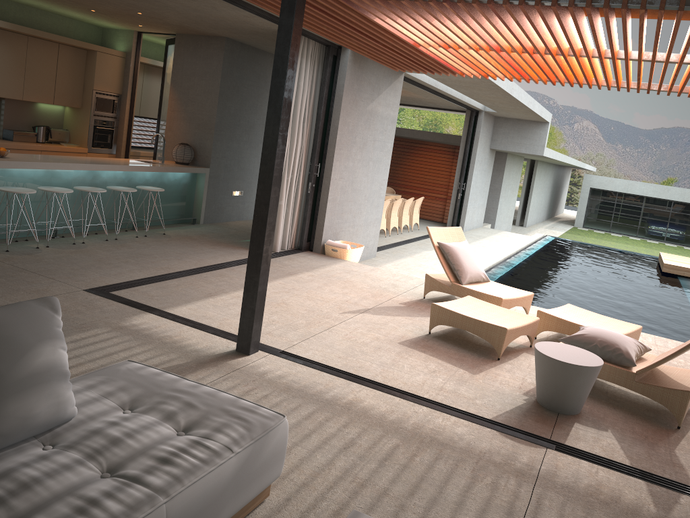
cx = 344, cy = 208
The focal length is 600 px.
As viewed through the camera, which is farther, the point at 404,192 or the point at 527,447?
the point at 404,192

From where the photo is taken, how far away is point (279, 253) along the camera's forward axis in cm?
816

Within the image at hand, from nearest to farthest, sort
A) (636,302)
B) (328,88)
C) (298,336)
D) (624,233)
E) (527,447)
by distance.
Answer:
(527,447)
(298,336)
(328,88)
(636,302)
(624,233)

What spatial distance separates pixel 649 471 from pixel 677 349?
57.3 inches

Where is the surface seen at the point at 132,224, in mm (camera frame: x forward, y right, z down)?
(8400, -2999, 215)

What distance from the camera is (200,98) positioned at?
947cm

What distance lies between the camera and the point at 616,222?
30183mm

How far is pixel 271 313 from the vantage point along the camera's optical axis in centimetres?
548

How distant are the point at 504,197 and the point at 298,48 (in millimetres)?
17243

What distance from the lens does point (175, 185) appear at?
29.7ft

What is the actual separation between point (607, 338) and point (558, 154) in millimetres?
15967

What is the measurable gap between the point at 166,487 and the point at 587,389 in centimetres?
315

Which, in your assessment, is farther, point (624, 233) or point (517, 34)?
point (624, 233)

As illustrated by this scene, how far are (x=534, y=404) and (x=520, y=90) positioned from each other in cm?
883

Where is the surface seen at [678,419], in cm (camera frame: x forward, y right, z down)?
(422, 236, 149)

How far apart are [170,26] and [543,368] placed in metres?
7.35

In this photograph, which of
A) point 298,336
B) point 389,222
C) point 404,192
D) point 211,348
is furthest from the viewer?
point 404,192

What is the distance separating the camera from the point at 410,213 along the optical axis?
14515 millimetres

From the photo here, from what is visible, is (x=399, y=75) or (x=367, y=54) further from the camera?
(x=399, y=75)

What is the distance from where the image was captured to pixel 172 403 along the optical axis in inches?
102

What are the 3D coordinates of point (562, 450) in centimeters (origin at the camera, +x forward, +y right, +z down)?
(359, 131, 145)

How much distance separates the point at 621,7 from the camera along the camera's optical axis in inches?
154

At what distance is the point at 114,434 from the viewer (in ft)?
7.48
